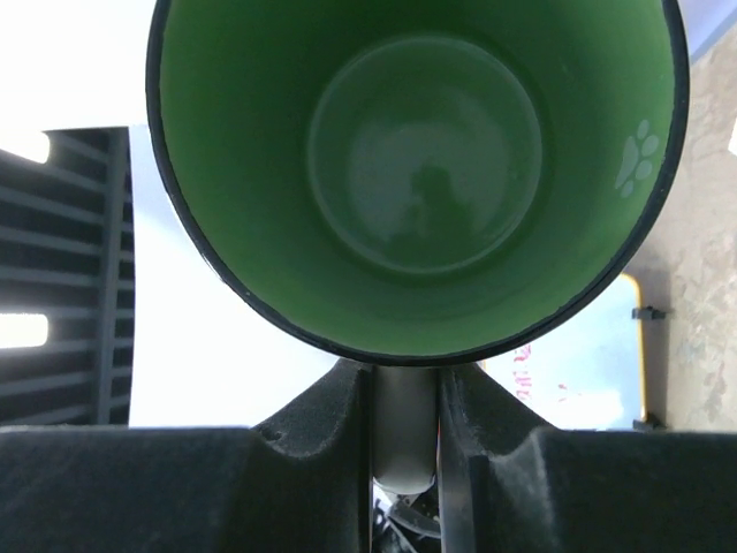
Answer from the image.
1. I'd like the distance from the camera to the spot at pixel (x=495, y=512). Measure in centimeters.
5.0 cm
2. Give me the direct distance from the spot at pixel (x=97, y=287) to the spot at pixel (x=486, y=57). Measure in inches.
115.2 in
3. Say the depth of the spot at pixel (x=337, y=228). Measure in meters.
0.154 m
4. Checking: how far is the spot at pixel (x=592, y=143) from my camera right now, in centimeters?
12.0 cm
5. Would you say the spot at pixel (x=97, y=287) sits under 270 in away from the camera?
yes
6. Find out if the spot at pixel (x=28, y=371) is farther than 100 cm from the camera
yes
